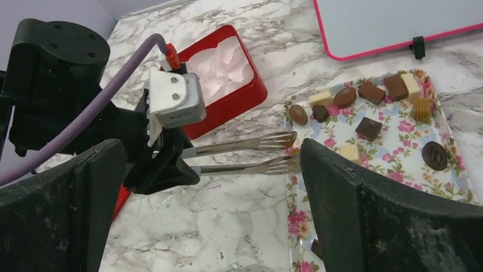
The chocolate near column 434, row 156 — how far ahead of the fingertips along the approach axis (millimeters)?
Approx. 110 millimeters.
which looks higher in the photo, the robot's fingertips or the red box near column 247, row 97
The red box near column 247, row 97.
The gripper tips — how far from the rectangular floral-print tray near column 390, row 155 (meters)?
Approx. 0.349 meters.
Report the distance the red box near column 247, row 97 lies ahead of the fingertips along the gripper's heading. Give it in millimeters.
Approx. 279 millimeters.
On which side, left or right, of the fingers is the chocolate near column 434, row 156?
Right.
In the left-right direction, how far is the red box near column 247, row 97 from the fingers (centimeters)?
Right: 5.2 centimeters.
